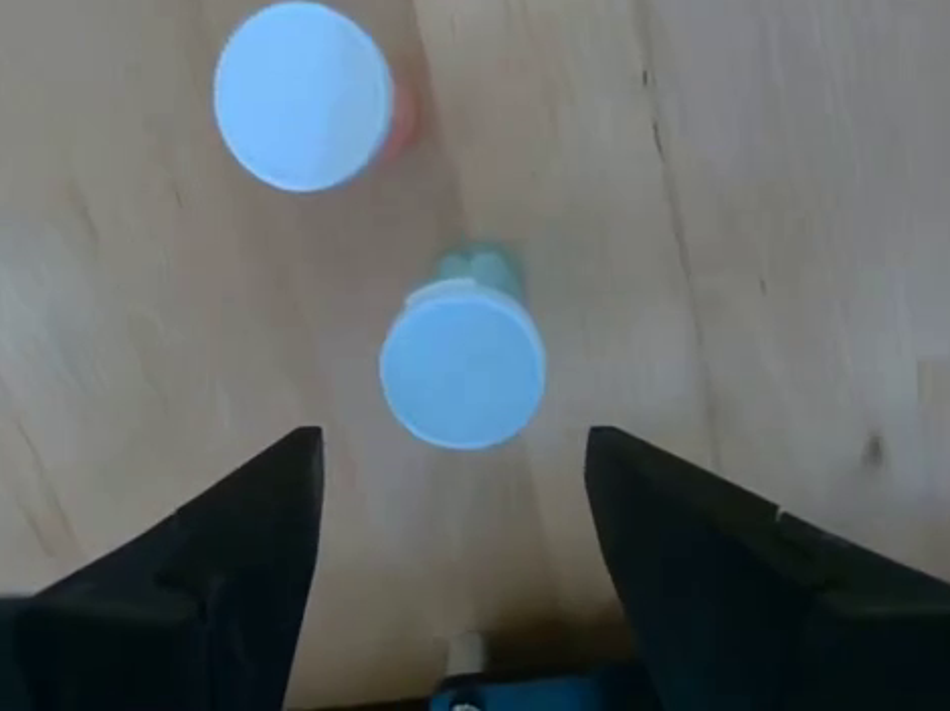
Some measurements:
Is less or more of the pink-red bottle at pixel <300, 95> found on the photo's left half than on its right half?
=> more
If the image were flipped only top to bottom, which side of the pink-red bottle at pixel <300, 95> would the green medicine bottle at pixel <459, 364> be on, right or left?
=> right
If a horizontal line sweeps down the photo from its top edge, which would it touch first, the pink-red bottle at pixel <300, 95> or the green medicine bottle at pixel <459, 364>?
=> the pink-red bottle
